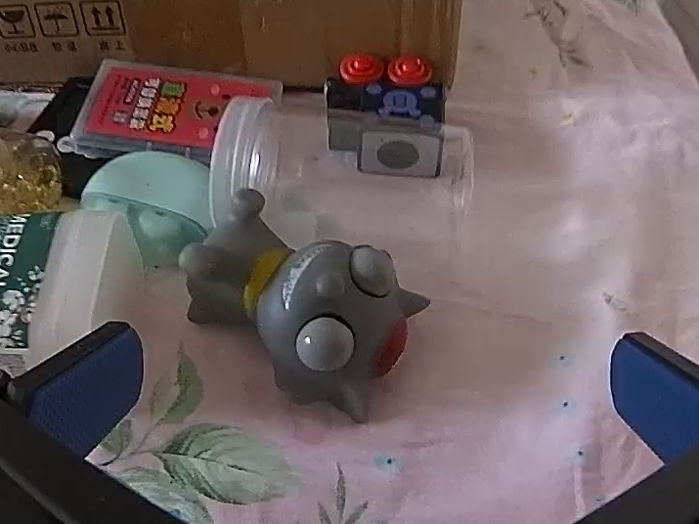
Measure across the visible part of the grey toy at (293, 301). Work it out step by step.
Real span ≈ 7.5 cm
Opposite edges: (188, 244), (397, 357)
Apparent span = √((397 - 188)² + (357 - 244)²) = 238 px
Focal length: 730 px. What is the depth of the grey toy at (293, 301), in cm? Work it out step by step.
Depth = focal length × real span / apparent span = 730 × 7.5 / 238 = 23.0 cm
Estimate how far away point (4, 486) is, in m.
0.066
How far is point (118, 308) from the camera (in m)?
0.219
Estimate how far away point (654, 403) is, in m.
0.112
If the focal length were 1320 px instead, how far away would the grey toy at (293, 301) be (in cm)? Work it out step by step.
Depth = focal length × real span / apparent span = 1320 × 7.5 / 238 = 41.6 cm
